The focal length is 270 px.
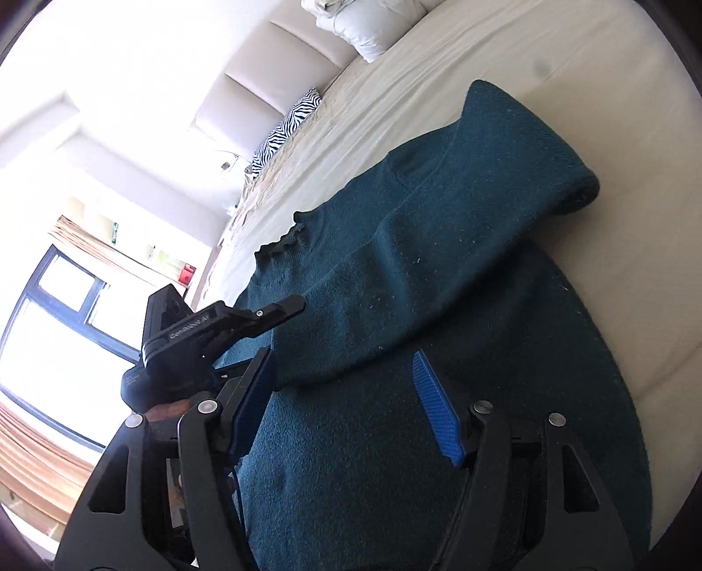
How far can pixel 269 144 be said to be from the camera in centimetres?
134.3

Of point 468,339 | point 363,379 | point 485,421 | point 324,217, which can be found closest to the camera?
point 485,421

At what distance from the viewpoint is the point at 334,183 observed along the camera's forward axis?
1.219 ft

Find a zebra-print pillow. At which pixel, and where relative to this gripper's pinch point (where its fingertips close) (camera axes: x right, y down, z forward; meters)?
[290, 128], offset (-0.293, -0.831, 1.110)

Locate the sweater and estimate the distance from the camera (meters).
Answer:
[439,272], 0.153 meters

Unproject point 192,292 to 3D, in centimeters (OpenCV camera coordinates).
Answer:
(-111.0, 9.2, 174.2)

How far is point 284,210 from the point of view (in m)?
0.526

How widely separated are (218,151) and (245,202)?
2.941 ft

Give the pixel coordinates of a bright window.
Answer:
(57, 343)

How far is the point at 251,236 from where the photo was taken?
665 millimetres

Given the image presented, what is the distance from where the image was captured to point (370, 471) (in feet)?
0.417

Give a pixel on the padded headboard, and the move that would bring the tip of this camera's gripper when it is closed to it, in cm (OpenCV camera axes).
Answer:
(272,70), offset (-42.0, -123.1, 103.9)

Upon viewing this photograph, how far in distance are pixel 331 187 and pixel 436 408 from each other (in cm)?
34.7

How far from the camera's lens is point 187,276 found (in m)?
2.168

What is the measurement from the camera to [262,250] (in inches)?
16.75

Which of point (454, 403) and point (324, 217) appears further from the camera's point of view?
point (324, 217)

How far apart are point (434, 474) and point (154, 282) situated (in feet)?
8.539

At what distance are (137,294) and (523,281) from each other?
8.859ft

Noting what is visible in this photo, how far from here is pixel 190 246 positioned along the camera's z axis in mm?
1892

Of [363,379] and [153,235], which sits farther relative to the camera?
[153,235]

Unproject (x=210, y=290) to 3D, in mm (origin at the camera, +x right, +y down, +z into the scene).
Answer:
(-454, 35, 831)
